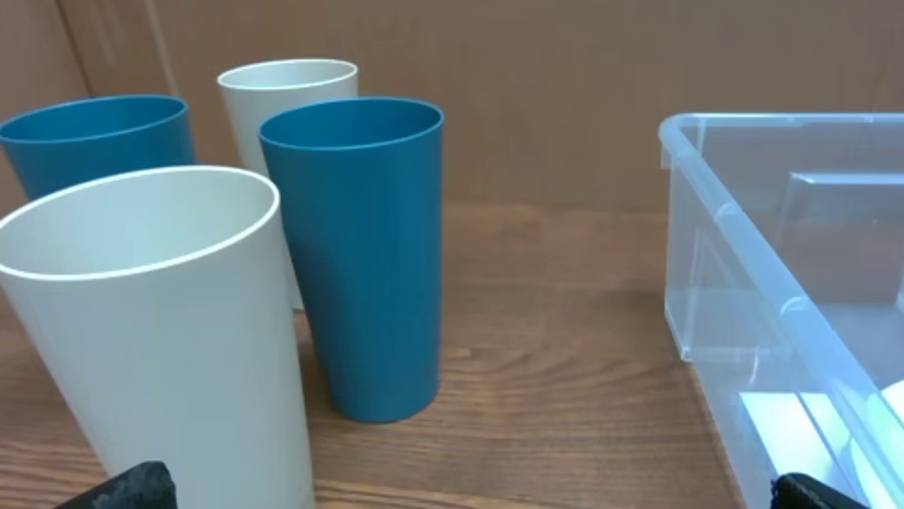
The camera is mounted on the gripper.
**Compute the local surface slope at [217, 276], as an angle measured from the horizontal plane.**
83 degrees

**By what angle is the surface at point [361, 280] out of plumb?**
5 degrees

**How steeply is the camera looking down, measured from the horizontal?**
27 degrees

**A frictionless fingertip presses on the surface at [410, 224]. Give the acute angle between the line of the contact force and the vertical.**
85 degrees

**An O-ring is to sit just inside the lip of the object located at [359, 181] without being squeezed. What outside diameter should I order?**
3 in

